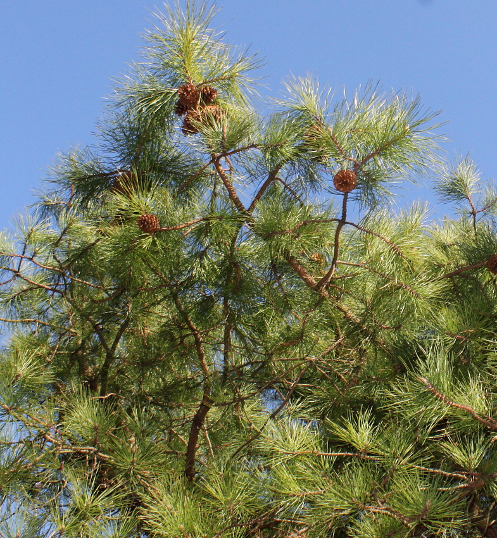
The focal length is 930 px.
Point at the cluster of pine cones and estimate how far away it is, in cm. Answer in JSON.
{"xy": [197, 106], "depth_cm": 241.2}
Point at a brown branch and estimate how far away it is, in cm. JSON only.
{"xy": [275, 411], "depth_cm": 224.2}
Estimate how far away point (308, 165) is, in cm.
255.1
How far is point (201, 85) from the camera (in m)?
2.438
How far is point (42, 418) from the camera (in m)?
2.369
